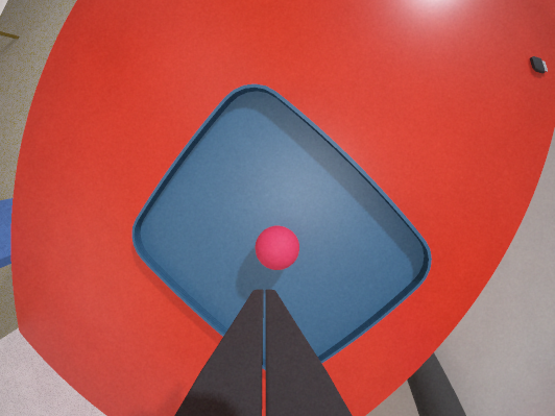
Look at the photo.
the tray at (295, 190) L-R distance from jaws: right by 29 mm
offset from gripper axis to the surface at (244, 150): left by 19 mm and up by 55 mm
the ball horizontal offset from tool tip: right by 10 mm
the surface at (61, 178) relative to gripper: left by 297 mm, up by 39 mm and forward by 212 mm
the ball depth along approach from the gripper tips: 109 mm
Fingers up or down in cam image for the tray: up
